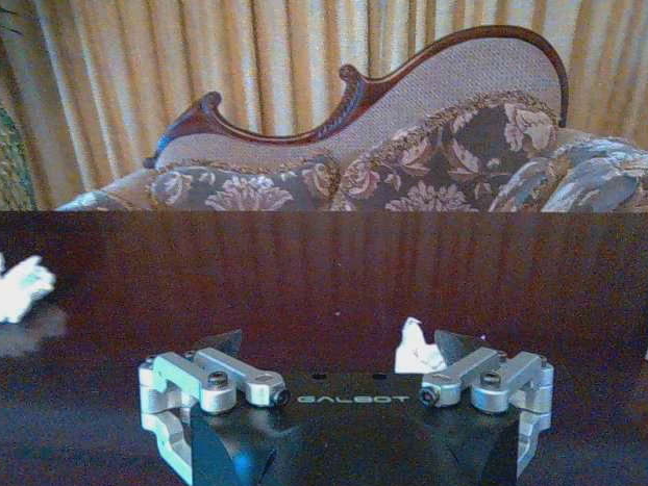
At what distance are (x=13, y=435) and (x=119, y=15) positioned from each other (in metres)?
2.37

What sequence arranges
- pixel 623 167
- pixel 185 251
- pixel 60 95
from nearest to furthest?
pixel 185 251 < pixel 623 167 < pixel 60 95

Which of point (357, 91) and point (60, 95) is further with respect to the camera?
point (60, 95)

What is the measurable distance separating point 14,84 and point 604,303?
284.7 centimetres

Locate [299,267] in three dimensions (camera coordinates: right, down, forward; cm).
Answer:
(-2.3, 2.4, 39.4)

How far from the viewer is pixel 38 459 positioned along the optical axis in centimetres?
21.3

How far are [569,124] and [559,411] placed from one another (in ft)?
7.43

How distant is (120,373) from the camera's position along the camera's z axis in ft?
0.88

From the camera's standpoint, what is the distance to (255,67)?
2.06m

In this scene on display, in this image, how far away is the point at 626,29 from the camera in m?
1.87

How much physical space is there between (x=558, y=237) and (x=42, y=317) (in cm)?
49.4

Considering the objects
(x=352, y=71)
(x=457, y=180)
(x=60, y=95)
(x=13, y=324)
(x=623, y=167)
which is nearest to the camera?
(x=13, y=324)

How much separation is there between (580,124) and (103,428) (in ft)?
7.95

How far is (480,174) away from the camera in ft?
4.36

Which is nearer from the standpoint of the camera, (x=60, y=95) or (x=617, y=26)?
(x=617, y=26)

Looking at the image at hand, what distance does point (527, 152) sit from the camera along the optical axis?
128.7 centimetres

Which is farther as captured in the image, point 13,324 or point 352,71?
point 352,71

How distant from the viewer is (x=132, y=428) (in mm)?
229

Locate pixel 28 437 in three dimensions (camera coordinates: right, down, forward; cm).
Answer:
(-16.7, 11.0, 22.6)

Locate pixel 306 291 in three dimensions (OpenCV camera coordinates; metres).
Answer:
(-0.015, 0.042, 0.354)

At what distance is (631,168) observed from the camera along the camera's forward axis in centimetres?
100.5

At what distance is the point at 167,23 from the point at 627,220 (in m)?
2.21

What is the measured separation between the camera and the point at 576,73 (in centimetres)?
194.9
